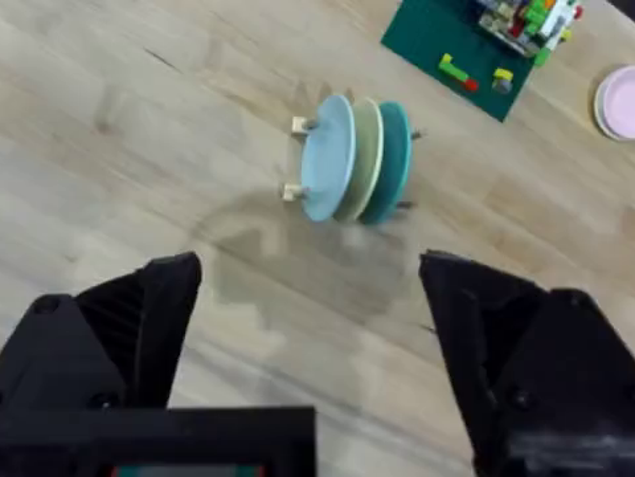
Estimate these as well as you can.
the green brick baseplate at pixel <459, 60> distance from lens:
51 centimetres.
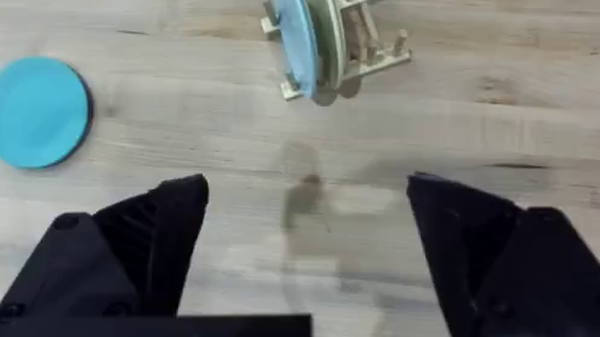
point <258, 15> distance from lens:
45 centimetres.
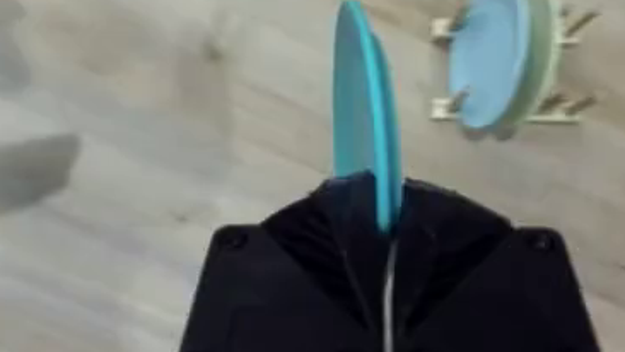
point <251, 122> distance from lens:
50 centimetres.
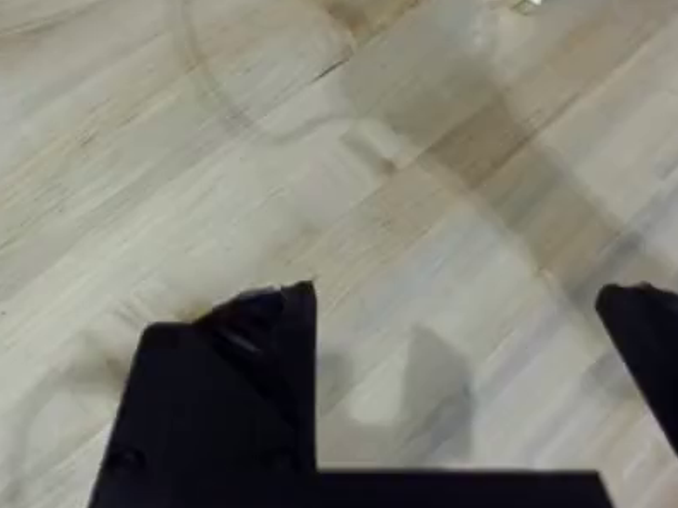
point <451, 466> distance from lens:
41 centimetres.
